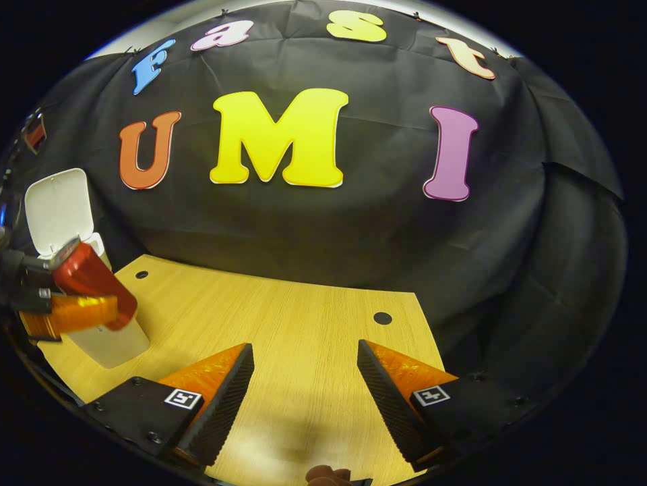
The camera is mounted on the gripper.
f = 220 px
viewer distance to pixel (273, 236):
61.2 centimetres.
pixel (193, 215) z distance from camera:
58.2 centimetres.
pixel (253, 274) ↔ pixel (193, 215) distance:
30.3 centimetres.
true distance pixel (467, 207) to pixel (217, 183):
72.0 centimetres.
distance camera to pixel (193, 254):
66.7 centimetres.
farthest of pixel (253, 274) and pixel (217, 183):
Pixel (253, 274).
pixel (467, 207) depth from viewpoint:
52.2 centimetres.
